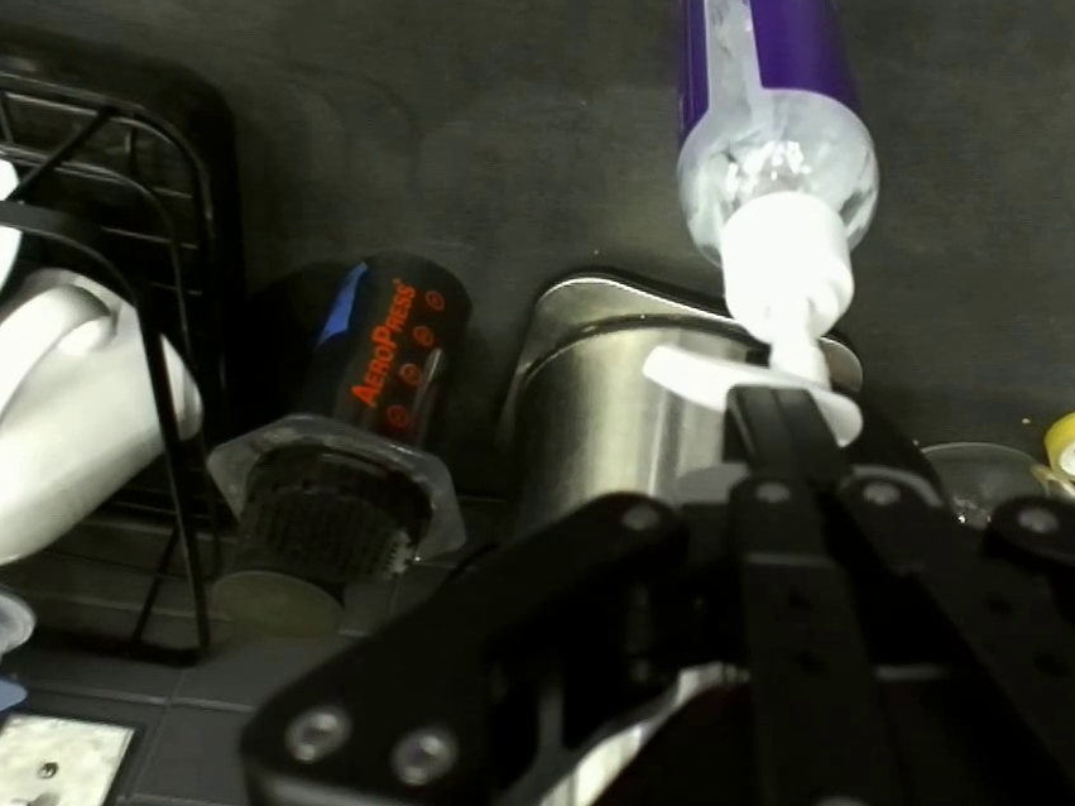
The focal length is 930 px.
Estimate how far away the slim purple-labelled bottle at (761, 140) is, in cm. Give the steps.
Real size ≈ 4.3 cm
Endpoints: (678, 140), (872, 140)
Size in pixels = 872 − 678 = 194 px
Distance from the camera = focal length × real size / size in pixels = 930 × 4.3 / 194 = 20.6 cm
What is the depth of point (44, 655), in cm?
49.2
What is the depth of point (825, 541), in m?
0.115
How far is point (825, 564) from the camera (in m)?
0.103
